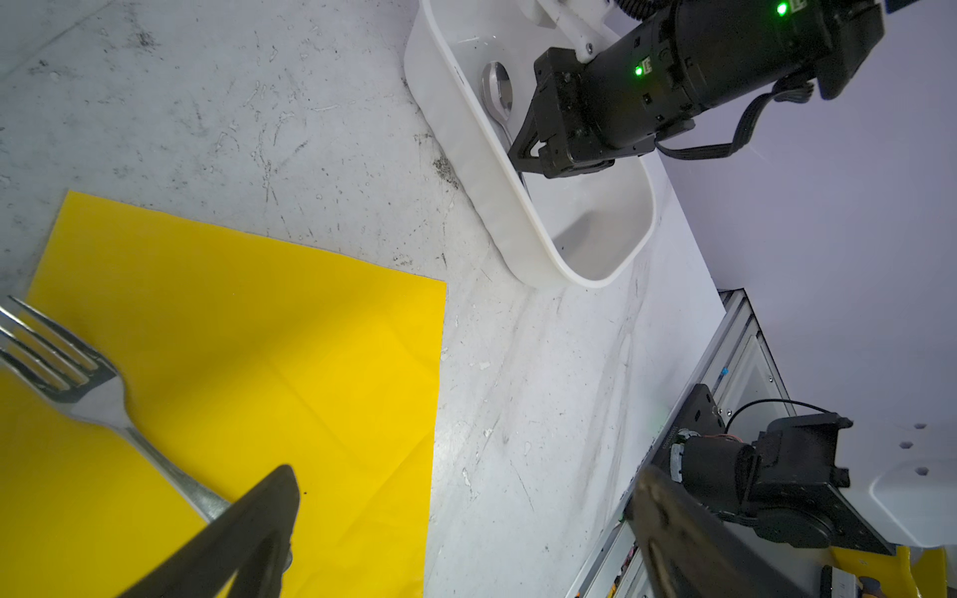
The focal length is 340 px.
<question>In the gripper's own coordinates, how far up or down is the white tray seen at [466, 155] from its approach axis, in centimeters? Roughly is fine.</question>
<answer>up by 6 cm</answer>
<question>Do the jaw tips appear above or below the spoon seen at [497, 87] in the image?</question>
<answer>below</answer>
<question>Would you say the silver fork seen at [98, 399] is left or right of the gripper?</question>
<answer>left</answer>
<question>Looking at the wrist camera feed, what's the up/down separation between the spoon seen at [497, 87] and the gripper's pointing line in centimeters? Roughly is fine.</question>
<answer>up by 11 cm</answer>
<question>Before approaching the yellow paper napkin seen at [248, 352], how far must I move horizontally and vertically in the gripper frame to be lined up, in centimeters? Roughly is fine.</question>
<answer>left by 12 cm, down by 2 cm</answer>
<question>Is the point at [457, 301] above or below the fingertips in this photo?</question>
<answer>above</answer>
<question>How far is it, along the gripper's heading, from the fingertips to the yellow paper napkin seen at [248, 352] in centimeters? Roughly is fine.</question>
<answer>approx. 9 cm</answer>
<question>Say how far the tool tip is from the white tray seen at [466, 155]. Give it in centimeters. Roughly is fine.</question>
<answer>approx. 22 cm</answer>
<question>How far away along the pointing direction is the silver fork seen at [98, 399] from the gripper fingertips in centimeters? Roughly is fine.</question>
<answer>approx. 6 cm</answer>
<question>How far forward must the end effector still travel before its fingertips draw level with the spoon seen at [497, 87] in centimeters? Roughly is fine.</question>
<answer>approx. 31 cm</answer>
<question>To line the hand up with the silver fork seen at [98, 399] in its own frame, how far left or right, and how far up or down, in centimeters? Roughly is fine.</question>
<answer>left by 17 cm, down by 2 cm</answer>
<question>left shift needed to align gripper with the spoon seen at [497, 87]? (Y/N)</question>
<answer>N</answer>
